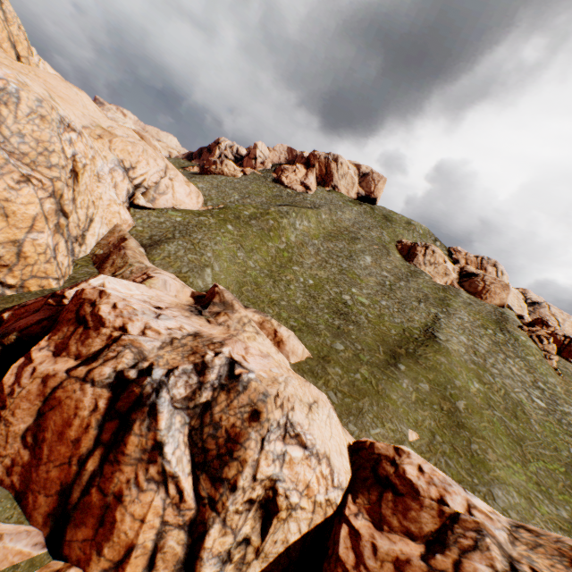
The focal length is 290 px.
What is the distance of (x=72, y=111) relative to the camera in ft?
107

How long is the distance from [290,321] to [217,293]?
31.5 ft

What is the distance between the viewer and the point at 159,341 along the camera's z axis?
14.4 m

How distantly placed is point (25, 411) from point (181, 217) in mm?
32291

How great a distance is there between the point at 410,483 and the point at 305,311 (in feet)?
77.0

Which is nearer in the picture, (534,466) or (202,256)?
(534,466)

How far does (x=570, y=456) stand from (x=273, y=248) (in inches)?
1566

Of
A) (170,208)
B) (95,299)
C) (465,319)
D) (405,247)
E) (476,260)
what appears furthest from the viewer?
(476,260)

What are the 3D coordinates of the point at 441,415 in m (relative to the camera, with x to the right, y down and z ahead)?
(13.21, 11.00, 24.36)

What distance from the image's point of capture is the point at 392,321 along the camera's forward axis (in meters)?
38.9

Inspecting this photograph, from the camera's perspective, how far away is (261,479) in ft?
37.3

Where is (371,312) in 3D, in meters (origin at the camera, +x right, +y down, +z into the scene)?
(11.87, 3.67, 39.78)

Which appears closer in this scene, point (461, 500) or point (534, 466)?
point (461, 500)

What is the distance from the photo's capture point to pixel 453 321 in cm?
4322

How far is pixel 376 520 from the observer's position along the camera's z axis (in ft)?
39.7

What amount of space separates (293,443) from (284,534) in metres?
3.34

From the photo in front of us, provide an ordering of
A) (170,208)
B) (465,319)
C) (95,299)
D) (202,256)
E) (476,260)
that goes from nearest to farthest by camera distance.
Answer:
(95,299), (202,256), (170,208), (465,319), (476,260)

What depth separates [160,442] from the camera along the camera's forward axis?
36.1 feet

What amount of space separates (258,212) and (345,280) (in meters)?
19.5

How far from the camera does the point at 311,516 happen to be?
12109 mm

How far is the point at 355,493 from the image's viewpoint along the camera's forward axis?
1334 cm

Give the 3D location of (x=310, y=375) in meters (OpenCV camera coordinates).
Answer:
(2.09, 7.66, 24.38)

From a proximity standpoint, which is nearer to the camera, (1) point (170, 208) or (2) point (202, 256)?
(2) point (202, 256)
